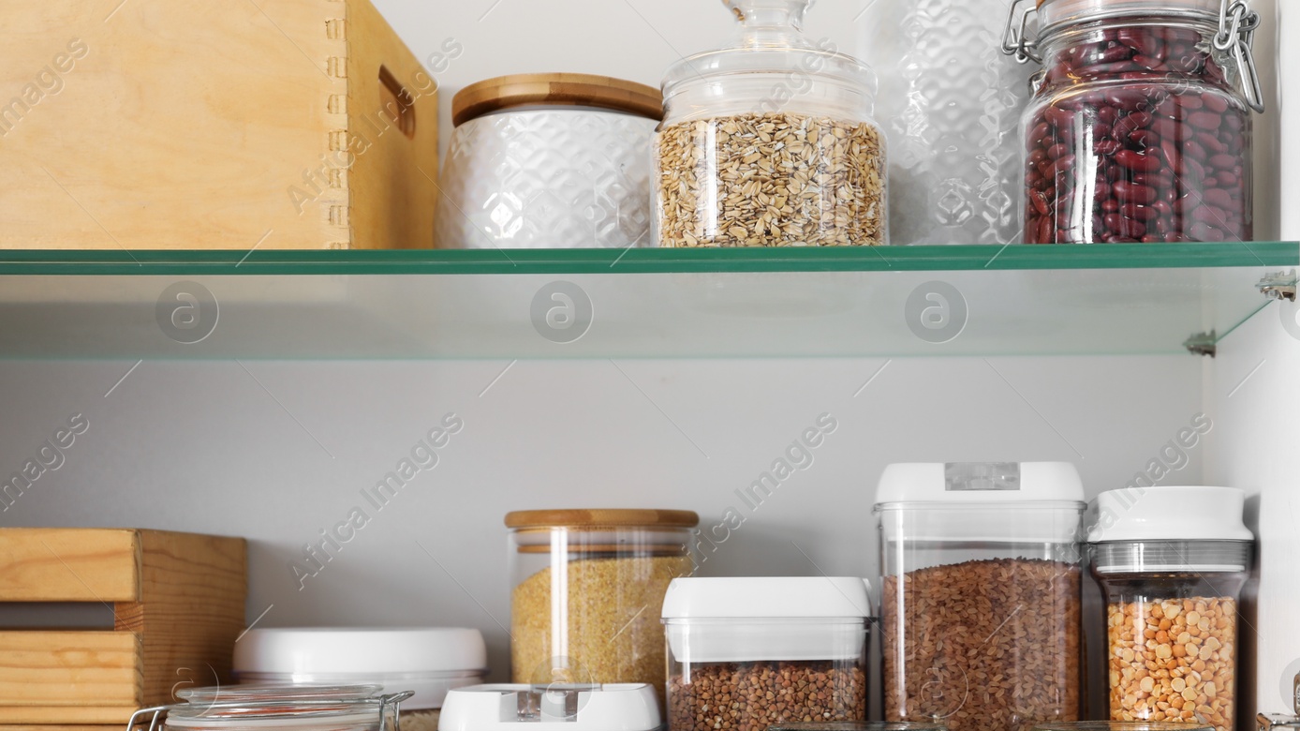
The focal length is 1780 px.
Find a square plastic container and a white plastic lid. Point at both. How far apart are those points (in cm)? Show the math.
Square plastic container: pixel (738, 704), depth ≈ 90.1 cm
White plastic lid: pixel (363, 659), depth ≈ 93.6 cm
Gap across the image ≈ 19.8 cm
Depth gap = 93.6 - 90.1 = 3.5 cm
Straight-line distance = sqrt(gap across the image^2 + depth gap^2) = sqrt(19.8^2 + 3.5^2) = 20.1 cm
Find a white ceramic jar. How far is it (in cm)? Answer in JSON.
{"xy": [547, 164], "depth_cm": 92.7}
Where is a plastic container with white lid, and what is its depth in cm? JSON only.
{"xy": [982, 621], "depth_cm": 90.0}
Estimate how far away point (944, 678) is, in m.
0.901
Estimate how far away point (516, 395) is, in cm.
104.6
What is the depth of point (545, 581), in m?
0.960
